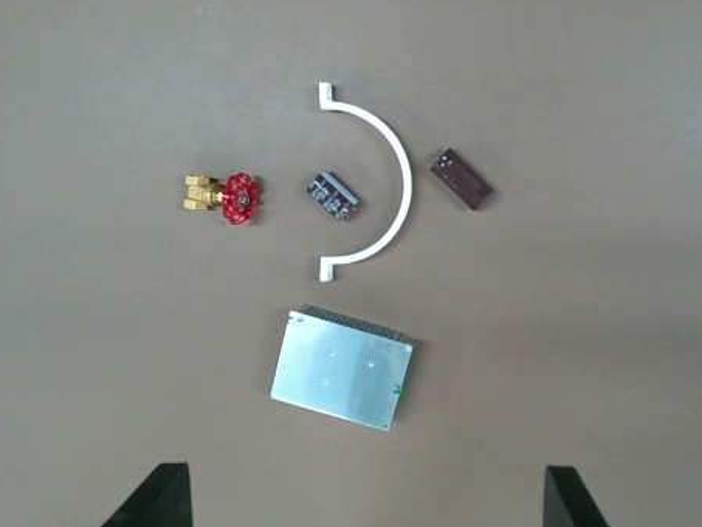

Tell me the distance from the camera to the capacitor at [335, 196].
About 24.0in from the camera.
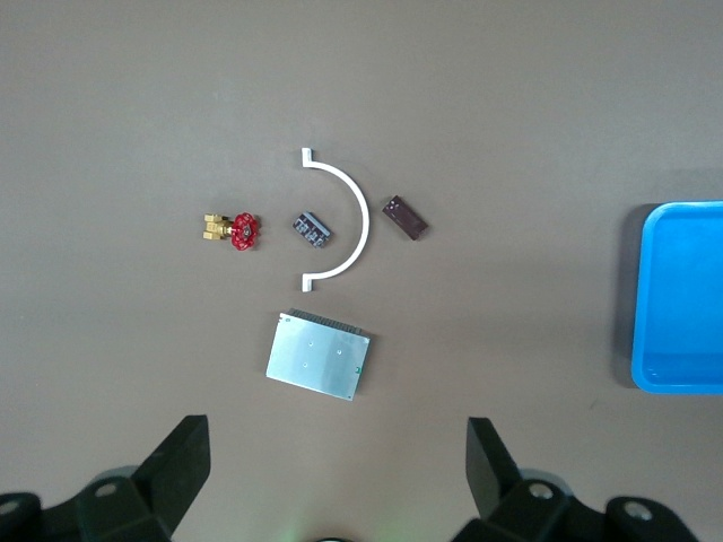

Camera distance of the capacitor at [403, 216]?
Roughly 23.5in.
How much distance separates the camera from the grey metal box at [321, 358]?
The camera is 24.4in from the grey metal box at [321, 358].
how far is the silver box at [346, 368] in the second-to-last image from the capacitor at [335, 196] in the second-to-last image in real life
I get 6.9in.
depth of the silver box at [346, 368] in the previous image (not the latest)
About 24.5in from the camera.
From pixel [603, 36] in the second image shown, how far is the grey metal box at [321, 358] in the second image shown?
Estimated: 22.4in.
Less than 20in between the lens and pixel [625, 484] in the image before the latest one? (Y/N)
N.
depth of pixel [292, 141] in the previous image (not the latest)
Maybe 24.8in.
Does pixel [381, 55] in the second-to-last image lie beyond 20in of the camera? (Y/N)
Y.
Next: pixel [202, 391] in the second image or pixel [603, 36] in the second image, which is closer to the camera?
Pixel [603, 36] in the second image, by the look of it.
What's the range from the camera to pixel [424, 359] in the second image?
Approximately 25.6in.
